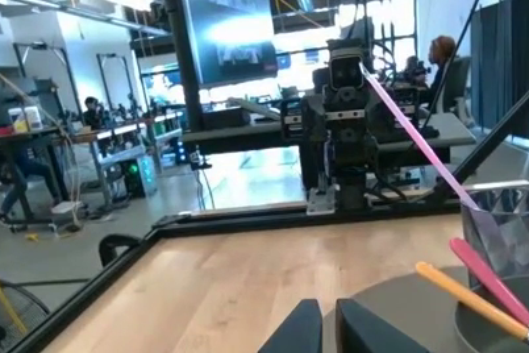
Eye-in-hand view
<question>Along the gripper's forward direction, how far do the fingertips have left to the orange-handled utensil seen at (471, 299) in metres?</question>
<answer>0.204</answer>
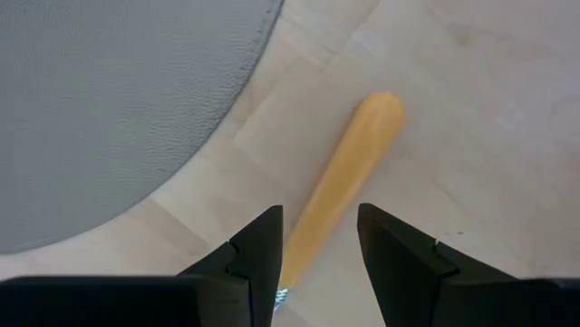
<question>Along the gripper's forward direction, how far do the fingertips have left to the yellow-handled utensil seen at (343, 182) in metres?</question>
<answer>0.019</answer>
